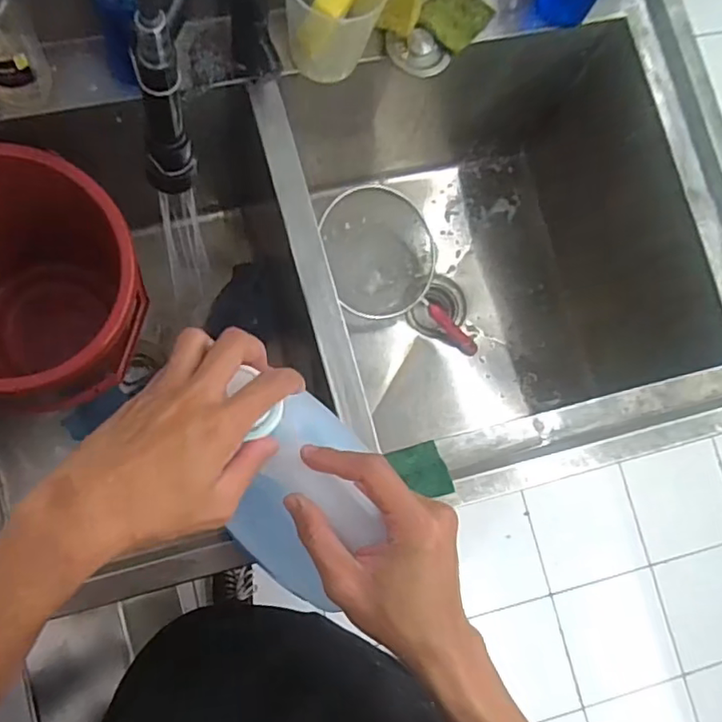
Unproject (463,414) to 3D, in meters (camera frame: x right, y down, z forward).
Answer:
(0.168, 0.105, 1.037)

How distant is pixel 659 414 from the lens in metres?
0.780

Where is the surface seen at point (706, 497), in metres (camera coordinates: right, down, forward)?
(0.937, 0.400, 1.690)

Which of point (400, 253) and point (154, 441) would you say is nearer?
point (154, 441)

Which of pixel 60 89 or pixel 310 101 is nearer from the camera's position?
pixel 60 89

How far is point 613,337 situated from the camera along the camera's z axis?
3.445ft

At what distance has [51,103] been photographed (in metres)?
0.744

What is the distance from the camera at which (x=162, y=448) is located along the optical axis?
0.301 m

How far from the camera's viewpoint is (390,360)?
1.059 metres

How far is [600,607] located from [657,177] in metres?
1.212

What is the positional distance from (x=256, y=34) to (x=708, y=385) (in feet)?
2.294

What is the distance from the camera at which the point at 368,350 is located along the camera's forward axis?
104.6 centimetres

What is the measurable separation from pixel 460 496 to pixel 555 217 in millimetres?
646

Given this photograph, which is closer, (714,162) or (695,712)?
(714,162)

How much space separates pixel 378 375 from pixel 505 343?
0.786 feet

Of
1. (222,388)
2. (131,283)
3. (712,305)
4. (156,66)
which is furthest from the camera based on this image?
(712,305)

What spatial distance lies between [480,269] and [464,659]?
34.85 inches

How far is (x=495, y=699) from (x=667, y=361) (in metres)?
0.734

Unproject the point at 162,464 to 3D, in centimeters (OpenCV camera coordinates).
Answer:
(-10.6, 5.7, 29.9)

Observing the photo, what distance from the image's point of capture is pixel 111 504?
283mm

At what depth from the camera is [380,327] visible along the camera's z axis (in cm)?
104.9

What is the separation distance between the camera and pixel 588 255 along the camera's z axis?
1.091 m

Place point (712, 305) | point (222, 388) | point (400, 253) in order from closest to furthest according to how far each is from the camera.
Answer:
point (222, 388), point (712, 305), point (400, 253)
